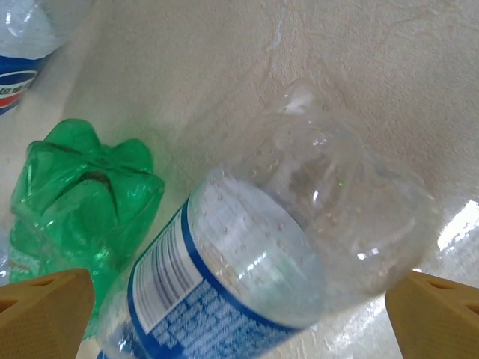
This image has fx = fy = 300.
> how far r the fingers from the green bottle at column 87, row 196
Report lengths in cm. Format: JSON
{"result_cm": 6.9}
